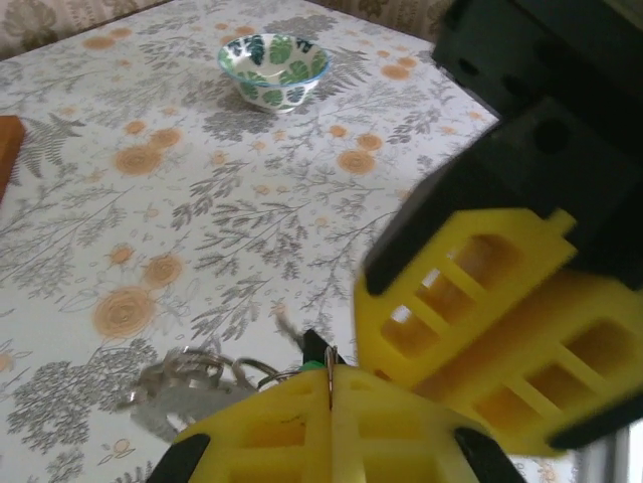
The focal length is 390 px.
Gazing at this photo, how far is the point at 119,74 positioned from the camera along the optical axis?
0.481 metres

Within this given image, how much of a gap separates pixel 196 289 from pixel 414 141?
29.2 centimetres

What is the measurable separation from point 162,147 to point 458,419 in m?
0.406

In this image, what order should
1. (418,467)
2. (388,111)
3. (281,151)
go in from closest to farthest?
(418,467)
(281,151)
(388,111)

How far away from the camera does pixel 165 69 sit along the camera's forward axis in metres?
0.499

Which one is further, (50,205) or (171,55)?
(171,55)

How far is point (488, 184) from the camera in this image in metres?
0.071

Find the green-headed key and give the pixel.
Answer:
(319, 365)

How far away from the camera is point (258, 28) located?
60.4cm

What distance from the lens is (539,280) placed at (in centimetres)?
7.6

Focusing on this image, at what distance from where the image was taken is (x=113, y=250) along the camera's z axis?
1.030 ft

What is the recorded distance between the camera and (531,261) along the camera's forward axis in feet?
0.243

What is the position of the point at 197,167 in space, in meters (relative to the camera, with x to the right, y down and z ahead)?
(-0.126, -0.074, 0.386)

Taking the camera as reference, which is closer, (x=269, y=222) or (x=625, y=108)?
(x=625, y=108)

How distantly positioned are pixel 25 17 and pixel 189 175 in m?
0.353

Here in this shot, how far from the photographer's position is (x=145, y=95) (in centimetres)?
45.9

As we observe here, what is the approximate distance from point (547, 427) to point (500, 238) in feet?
0.140

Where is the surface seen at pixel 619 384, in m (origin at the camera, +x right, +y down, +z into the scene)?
(0.057, 0.028, 0.075)
